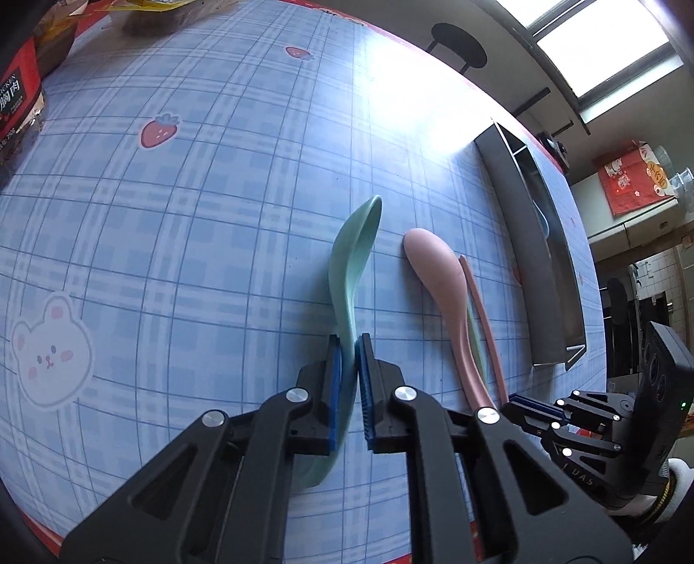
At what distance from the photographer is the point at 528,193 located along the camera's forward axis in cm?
21.3

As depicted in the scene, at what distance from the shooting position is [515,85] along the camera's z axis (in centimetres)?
88.9

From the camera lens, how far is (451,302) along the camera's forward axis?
0.504 ft

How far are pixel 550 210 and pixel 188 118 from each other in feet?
1.255

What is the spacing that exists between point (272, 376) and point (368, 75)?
0.283 m

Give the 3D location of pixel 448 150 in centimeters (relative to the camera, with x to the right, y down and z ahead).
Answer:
(10.3, -13.0, 23.4)

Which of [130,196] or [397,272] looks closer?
[130,196]

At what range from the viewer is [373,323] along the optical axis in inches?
5.68

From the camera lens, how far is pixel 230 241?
0.399 ft

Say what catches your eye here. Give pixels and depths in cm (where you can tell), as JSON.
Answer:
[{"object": "window", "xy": [607, 48]}, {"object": "red hanging", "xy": [636, 178]}, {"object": "stool", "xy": [456, 46]}, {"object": "blue checked oilcloth", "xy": [217, 195], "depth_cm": 12.4}]

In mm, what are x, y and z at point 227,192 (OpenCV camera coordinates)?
(-64, -46, 127)

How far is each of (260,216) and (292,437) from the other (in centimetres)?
10.7

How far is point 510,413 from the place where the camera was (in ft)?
0.528

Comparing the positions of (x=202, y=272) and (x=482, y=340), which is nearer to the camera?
(x=202, y=272)

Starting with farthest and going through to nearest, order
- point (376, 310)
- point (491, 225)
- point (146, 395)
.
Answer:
point (491, 225) → point (376, 310) → point (146, 395)

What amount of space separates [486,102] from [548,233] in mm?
330

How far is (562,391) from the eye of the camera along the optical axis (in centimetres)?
23.8

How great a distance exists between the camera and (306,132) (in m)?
0.160
